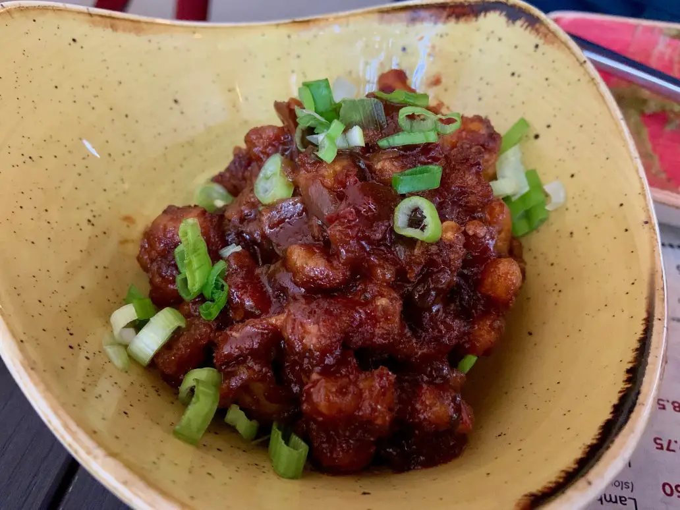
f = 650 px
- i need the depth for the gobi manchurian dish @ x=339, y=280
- I'd say 0.156 meters.
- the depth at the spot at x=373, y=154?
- It's 0.176 meters away.
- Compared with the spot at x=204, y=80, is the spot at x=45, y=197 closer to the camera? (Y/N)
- Y.
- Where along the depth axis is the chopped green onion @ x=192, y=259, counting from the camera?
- It's 0.170 meters away.
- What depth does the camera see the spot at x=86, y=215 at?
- 0.183 meters, roughly.
